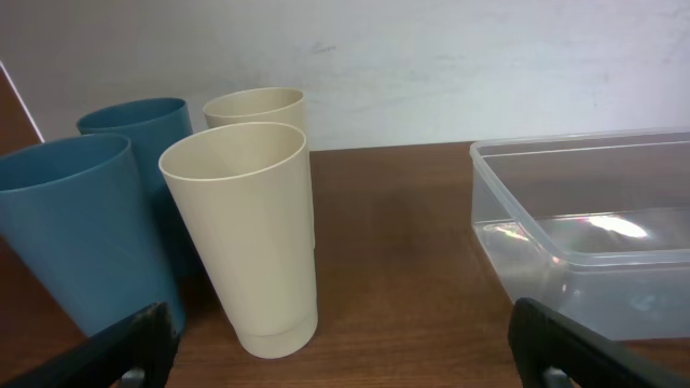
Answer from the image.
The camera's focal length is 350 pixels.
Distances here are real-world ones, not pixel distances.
Between the spot at pixel 416,110 and the spot at pixel 266,249, the distance is 45.9 cm.
The spot at pixel 353,126 lies at roughly 61.8 cm from the camera.
The estimated depth of the spot at pixel 388,161 from the camera is 57.5 cm.
Going straight from the spot at pixel 353,126 to the spot at pixel 444,61 covers 18.3 cm.
Of the spot at pixel 244,337 and the spot at pixel 444,61, the more remote from the camera is the spot at pixel 444,61.
Measured point to point, the spot at pixel 188,40 and the spot at pixel 244,337 are 47.9 cm apart.
